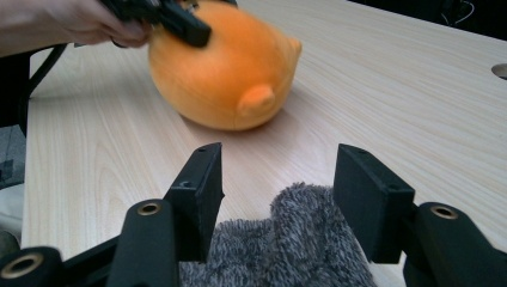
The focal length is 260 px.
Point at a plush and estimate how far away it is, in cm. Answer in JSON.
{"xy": [223, 81], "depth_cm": 21.0}
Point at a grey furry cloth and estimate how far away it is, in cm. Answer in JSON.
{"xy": [293, 249], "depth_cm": 12.9}
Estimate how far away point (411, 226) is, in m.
0.069
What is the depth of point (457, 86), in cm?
29.7
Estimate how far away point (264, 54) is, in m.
0.219
